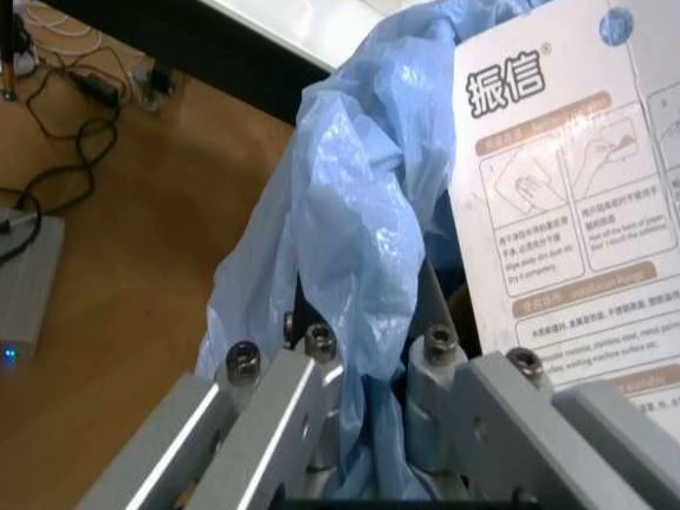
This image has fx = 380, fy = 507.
I want the depth gap: how far behind pixel 96,437 is pixel 263,127 (centimetres)?
=> 75.2
What's the depth of the grey box located at 5,279 in this frame (centimetres)?
=> 75.6
Is pixel 20,440 nearer than 41 cm to the camera or not? Yes or no?
=> No.
Who's closer to the camera, pixel 11,219 or pixel 129,172?
=> pixel 11,219
Along the viewing direction, how far away is pixel 60,88 (centimetres)?
=> 110.2
